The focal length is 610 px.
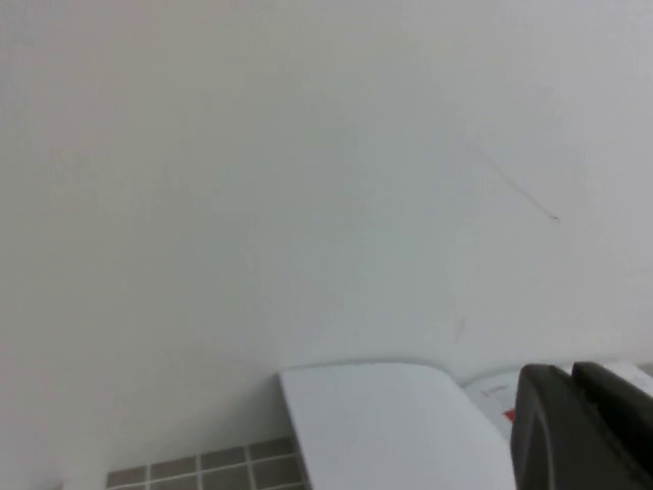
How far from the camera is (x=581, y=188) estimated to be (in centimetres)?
61.0

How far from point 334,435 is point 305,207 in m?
0.21

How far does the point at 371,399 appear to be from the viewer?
60.9 cm

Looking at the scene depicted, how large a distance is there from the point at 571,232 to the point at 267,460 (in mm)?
386

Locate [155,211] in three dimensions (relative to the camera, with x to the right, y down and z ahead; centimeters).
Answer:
(-13.8, -3.5, 51.1)

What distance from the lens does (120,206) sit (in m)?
0.50

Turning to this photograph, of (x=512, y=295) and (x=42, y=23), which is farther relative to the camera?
(x=512, y=295)

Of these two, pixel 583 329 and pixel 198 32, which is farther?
pixel 583 329

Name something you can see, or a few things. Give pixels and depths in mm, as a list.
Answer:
- blank leaf (378, 423): 584 mm

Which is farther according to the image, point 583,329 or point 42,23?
point 583,329

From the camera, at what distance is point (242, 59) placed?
479 millimetres

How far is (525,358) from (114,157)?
469 millimetres

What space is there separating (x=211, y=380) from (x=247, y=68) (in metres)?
0.29

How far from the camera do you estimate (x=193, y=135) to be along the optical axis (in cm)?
49.4

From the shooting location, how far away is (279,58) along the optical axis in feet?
1.59

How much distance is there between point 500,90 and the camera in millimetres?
547

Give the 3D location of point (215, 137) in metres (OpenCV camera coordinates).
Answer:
(-0.086, -0.094, 0.498)

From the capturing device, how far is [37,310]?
521mm
